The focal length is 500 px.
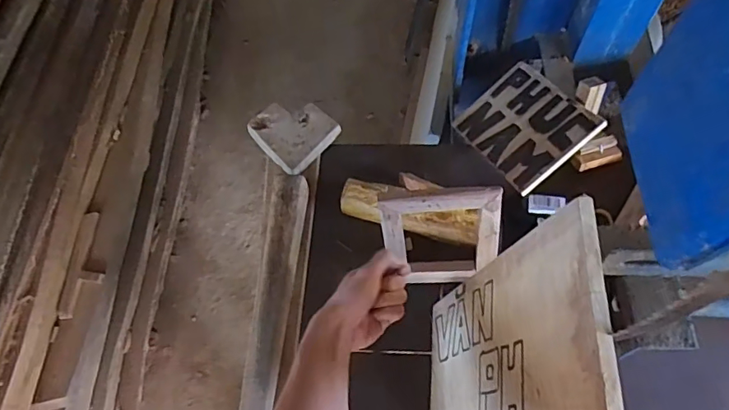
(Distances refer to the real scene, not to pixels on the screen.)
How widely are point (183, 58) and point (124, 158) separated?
427 mm

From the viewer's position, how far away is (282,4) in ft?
6.088

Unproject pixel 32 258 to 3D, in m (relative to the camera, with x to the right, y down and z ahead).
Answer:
(-0.782, 0.125, 1.188)

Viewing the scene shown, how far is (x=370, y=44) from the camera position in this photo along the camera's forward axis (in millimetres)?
1775

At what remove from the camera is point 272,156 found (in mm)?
773

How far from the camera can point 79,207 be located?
1.292 metres

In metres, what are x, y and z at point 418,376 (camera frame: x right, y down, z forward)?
(0.069, 0.220, 0.646)

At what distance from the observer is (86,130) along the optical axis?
4.442ft

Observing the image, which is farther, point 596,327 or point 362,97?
point 362,97

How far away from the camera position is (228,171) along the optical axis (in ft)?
5.384

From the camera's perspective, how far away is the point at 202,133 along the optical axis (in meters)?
1.734

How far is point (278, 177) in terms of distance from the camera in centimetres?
71.5

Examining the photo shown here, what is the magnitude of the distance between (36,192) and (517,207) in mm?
1132

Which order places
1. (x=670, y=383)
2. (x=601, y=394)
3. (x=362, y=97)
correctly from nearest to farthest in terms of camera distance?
(x=601, y=394) < (x=670, y=383) < (x=362, y=97)

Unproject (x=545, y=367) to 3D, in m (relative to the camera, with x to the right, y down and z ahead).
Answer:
(0.141, 0.126, 0.391)

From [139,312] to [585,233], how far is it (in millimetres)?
1258

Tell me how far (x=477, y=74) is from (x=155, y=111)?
980 mm

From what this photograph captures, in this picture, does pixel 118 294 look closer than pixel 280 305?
No

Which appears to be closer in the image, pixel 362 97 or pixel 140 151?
pixel 140 151

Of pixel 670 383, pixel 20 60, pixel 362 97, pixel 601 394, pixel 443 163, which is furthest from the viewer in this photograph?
pixel 362 97

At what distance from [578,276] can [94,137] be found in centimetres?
135.6

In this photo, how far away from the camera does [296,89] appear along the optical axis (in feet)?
5.648

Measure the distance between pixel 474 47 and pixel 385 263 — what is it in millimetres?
520
